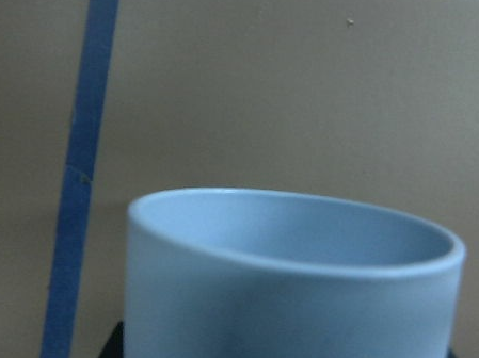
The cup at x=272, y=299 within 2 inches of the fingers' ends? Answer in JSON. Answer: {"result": false}
